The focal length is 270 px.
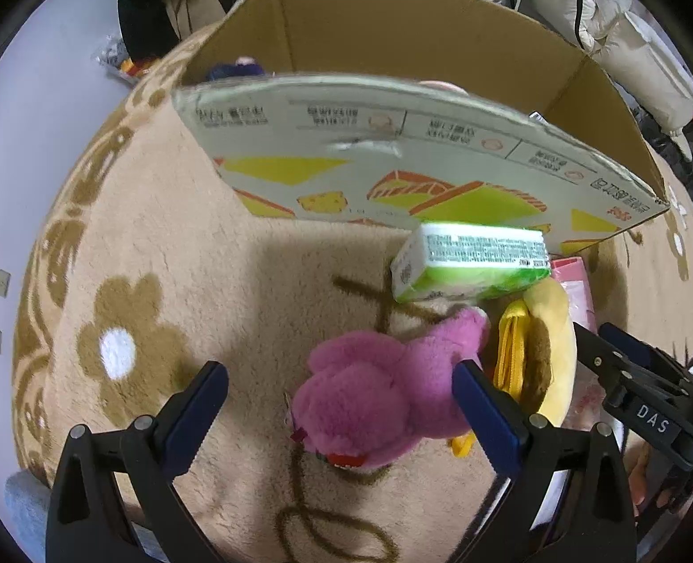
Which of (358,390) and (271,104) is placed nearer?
(271,104)

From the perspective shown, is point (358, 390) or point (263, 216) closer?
point (358, 390)

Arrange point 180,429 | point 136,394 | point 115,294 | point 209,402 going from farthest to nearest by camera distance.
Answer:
point 115,294, point 136,394, point 209,402, point 180,429

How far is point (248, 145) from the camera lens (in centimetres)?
9.2

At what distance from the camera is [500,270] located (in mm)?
108

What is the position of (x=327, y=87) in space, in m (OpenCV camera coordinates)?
(-0.005, -0.054, 0.062)

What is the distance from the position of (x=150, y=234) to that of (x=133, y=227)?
0.02 m

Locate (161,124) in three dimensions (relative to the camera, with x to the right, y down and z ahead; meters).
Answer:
(-0.180, -0.155, 0.190)

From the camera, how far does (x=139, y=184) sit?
0.570 ft

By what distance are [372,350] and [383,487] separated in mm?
90

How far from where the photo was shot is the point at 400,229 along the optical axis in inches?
6.55

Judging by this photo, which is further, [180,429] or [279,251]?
[279,251]

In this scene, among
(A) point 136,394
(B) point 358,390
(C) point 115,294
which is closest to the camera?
(B) point 358,390

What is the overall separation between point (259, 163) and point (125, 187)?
0.18 meters

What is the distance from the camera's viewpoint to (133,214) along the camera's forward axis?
167 millimetres

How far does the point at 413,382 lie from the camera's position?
0.11 meters

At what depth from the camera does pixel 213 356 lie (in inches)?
5.62

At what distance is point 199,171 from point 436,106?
17.9 centimetres

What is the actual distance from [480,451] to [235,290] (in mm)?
182

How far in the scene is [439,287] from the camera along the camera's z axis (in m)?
0.12

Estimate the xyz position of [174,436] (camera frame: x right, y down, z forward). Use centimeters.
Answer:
(-5.0, 4.5, 5.9)

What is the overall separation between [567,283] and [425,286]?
0.380ft

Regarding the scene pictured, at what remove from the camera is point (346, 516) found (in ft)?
0.39
